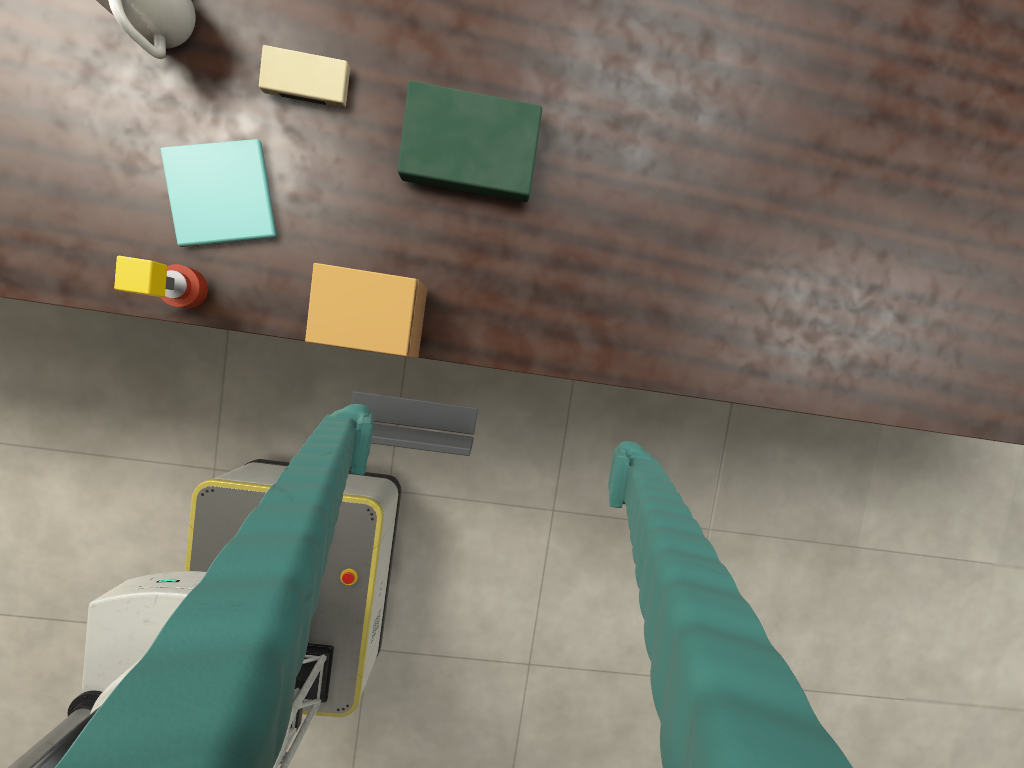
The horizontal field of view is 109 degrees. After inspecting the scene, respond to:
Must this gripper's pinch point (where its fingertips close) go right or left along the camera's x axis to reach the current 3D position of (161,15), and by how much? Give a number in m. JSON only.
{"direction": "left", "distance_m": 0.412}

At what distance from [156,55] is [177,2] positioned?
0.236 ft

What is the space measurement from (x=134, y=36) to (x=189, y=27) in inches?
3.26

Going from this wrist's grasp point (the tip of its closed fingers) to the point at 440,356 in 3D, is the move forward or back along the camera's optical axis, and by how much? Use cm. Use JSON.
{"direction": "forward", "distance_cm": 23.1}

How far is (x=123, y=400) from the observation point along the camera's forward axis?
4.050ft

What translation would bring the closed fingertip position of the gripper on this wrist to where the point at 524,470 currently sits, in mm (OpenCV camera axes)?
(61, 259, 1027)

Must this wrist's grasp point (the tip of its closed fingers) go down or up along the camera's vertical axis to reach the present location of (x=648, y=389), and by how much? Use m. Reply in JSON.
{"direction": "up", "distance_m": 0.047}

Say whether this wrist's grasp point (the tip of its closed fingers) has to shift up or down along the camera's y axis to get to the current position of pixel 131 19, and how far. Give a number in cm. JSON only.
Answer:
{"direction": "up", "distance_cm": 49.2}

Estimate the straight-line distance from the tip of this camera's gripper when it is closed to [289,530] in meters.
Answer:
0.201

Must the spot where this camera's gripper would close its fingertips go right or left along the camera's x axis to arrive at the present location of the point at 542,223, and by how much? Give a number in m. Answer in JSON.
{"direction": "right", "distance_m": 0.059}

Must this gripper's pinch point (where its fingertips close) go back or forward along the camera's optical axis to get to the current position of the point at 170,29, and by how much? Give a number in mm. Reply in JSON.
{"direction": "forward", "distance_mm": 163}

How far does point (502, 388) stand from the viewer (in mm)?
1301

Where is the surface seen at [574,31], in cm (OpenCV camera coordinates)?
(8.7, -49.2, 50.9)

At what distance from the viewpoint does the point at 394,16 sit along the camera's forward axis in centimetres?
49.5

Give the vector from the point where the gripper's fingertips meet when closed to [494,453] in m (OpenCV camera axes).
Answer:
(-0.048, 0.195, 1.017)

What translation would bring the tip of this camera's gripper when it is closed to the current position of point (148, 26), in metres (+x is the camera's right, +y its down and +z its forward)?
(-0.431, -0.494, 0.150)

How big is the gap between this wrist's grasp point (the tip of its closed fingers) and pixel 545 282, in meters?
0.314

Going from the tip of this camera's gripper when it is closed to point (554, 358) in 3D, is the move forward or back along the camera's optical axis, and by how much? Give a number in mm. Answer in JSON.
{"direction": "forward", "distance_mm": 240}

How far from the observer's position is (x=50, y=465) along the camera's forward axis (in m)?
1.236

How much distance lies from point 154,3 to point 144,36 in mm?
52
